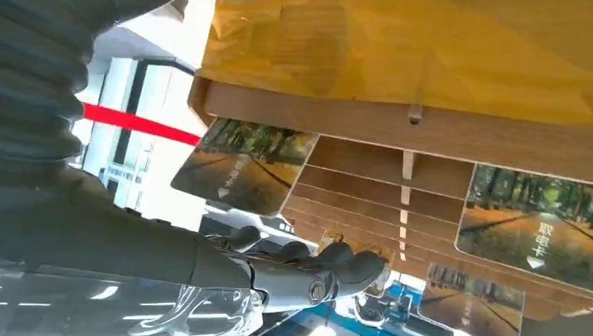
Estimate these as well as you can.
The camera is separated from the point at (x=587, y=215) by 107mm.
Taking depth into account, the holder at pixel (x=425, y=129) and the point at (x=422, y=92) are 13mm apart.
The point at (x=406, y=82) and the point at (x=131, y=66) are 4175mm apart.
